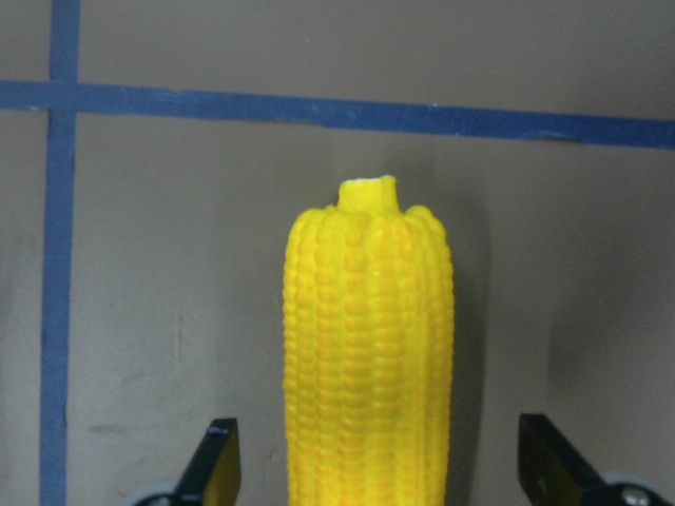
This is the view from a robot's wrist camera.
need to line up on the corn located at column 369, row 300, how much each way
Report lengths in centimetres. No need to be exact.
0 to the left and 5 up
